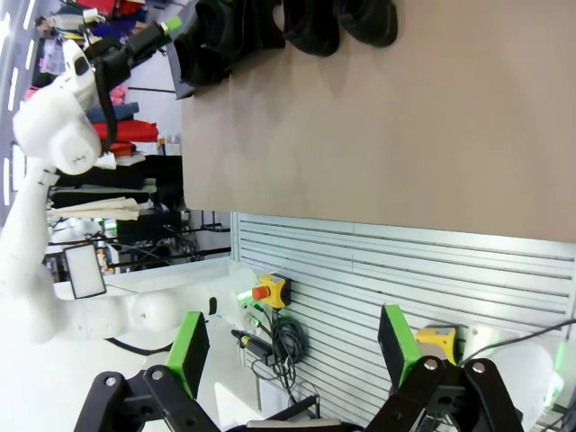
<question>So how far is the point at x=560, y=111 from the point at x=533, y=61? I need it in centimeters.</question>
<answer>7.3</answer>
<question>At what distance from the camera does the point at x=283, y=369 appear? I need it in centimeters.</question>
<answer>92.1</answer>
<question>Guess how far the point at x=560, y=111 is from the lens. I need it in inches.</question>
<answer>11.1</answer>
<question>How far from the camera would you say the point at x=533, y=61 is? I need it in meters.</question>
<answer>0.295</answer>
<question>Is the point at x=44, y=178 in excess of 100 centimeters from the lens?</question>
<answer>no</answer>
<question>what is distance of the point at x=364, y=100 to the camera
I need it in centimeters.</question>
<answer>51.1</answer>
